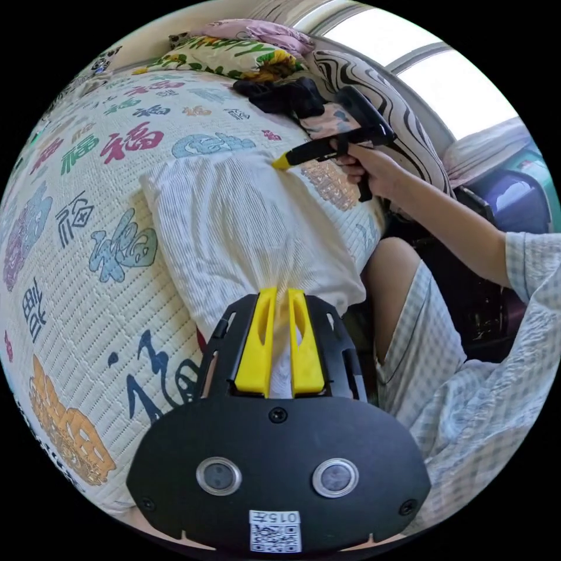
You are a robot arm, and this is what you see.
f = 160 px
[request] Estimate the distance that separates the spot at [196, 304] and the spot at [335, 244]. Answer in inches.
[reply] 10.4 inches
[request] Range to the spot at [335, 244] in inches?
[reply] 12.2 inches
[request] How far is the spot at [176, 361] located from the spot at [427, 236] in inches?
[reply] 35.1 inches
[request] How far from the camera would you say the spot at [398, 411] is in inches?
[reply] 8.0 inches
